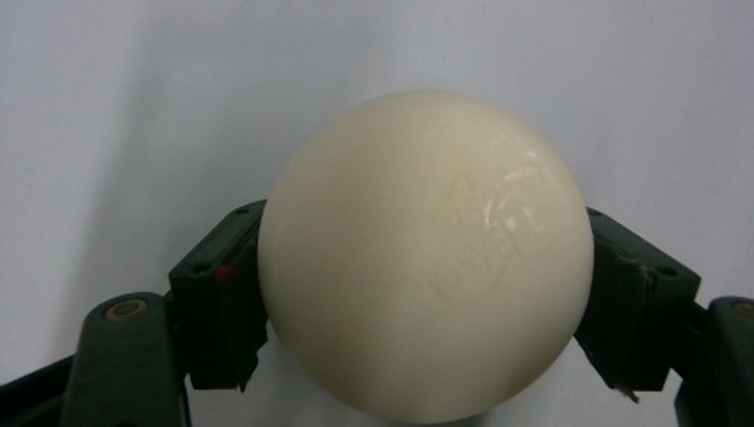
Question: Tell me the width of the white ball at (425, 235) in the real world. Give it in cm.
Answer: 6.0 centimeters

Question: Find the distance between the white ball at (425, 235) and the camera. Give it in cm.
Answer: 6.5 centimeters

